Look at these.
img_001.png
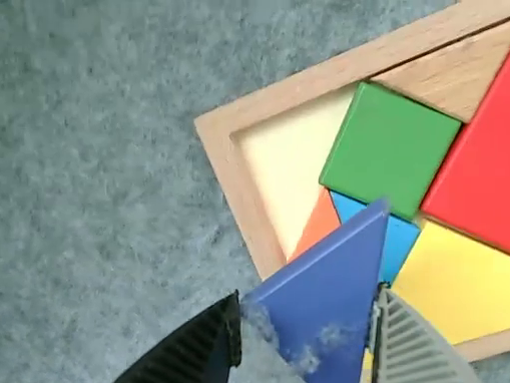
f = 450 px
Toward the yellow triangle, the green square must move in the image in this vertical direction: down.
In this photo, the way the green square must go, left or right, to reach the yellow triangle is right.
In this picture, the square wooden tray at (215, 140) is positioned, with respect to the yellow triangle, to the left.
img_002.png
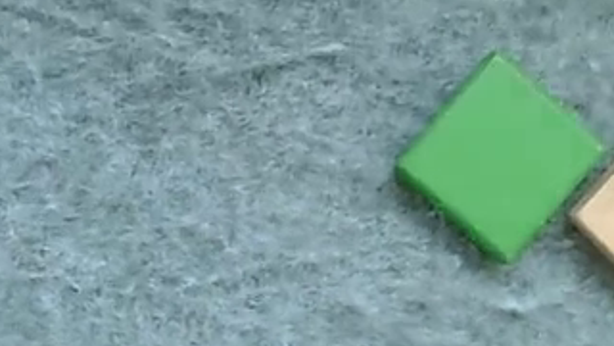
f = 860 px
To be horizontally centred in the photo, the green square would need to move left.
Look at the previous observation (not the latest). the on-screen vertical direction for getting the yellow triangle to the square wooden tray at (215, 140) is up
